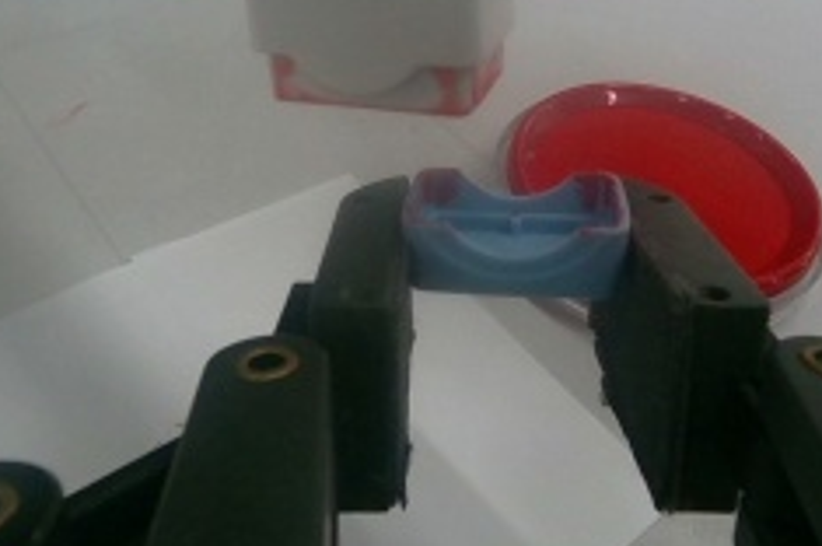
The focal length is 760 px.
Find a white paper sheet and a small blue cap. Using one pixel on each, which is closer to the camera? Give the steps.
White paper sheet: pixel (57, 390), depth ≈ 14.1 cm
Small blue cap: pixel (494, 243), depth ≈ 7.7 cm
Compare the depths: 7.7 < 14.1
Closer: small blue cap
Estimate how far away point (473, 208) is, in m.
0.079
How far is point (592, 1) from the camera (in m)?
0.274
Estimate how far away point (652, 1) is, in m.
0.279
